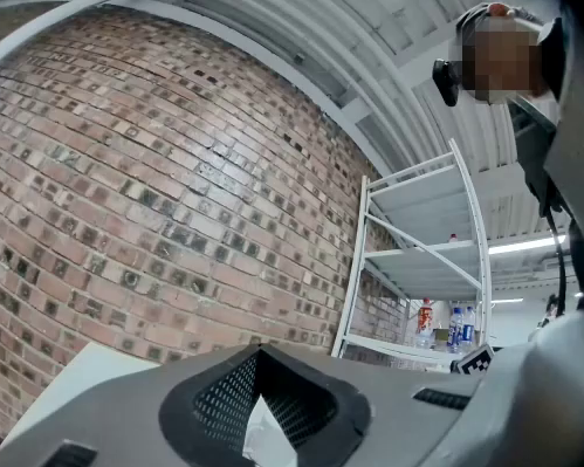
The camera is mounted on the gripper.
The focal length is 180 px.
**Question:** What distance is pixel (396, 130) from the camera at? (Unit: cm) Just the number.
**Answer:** 139.9

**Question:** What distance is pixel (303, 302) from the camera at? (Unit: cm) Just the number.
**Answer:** 69.6

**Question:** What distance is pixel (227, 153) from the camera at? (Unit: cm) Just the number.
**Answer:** 64.1

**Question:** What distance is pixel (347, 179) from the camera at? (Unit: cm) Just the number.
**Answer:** 118.2

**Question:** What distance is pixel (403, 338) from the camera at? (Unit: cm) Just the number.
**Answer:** 156.8

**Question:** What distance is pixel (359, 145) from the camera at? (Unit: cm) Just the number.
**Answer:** 151.6

